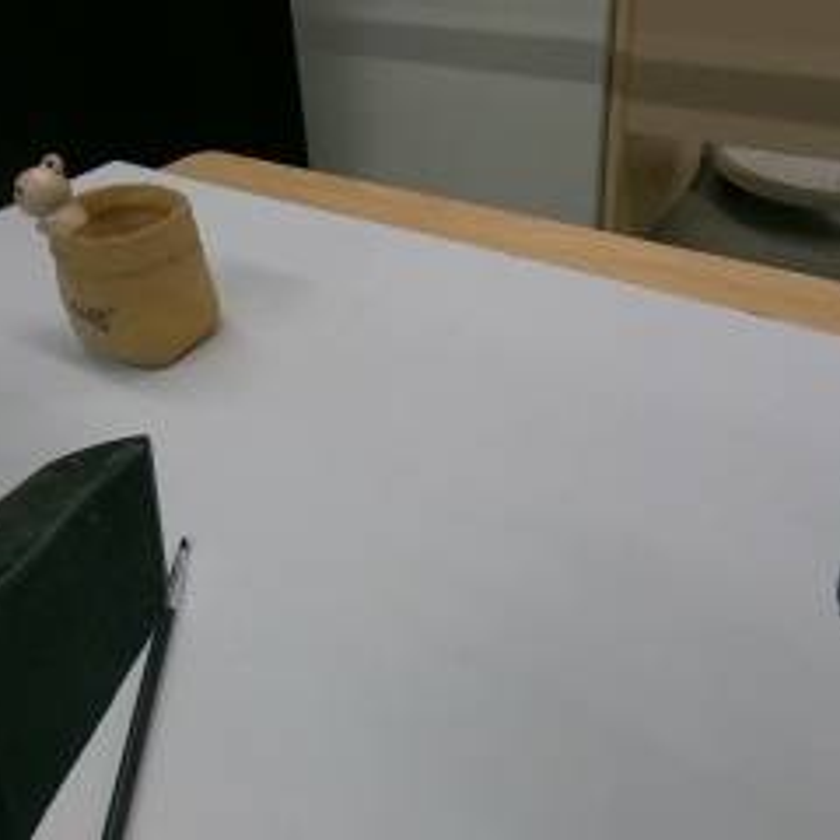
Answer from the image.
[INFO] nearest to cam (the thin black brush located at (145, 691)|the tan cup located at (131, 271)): thin black brush
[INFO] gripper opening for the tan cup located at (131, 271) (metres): 0.078
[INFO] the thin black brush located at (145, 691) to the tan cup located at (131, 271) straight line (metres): 0.213
